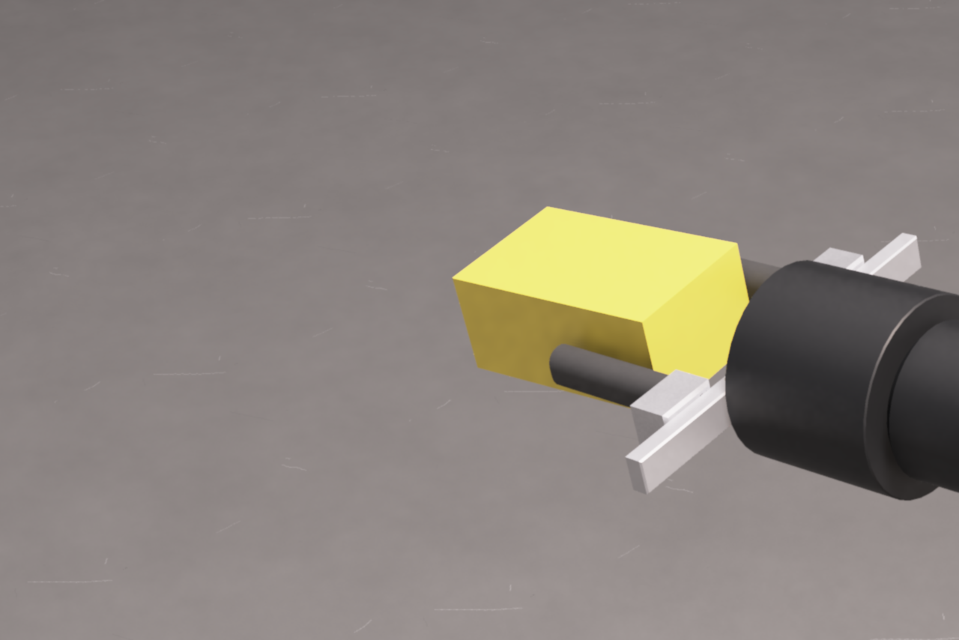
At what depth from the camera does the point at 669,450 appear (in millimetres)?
590

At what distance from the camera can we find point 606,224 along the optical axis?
0.68 m

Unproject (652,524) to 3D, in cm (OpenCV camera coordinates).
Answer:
(8.4, 10.0, 104.8)

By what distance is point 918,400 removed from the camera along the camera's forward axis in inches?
22.12

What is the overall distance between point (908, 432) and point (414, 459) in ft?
1.86

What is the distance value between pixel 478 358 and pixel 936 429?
0.18 meters

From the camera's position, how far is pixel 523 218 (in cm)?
135.3

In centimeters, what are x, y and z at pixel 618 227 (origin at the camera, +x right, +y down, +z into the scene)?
(4.4, -2.9, 67.8)

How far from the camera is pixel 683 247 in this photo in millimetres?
656

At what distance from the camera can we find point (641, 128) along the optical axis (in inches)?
57.77

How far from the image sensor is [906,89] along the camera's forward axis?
1.51m

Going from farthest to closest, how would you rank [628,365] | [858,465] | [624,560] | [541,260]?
[624,560] > [541,260] > [628,365] > [858,465]

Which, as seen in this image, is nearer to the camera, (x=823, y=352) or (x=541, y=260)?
(x=823, y=352)

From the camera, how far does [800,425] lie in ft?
1.92

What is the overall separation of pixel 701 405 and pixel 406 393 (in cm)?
58.0

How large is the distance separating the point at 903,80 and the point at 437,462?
1.893 ft

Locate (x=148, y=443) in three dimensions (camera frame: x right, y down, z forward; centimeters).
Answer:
(-17.5, 6.5, 113.6)

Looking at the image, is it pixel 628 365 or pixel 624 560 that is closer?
pixel 628 365

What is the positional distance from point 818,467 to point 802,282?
0.168ft

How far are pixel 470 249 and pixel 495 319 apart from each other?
0.65m

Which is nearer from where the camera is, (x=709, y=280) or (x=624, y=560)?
(x=709, y=280)

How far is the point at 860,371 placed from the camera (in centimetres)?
56.8

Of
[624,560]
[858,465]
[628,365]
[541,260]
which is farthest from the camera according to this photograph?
[624,560]
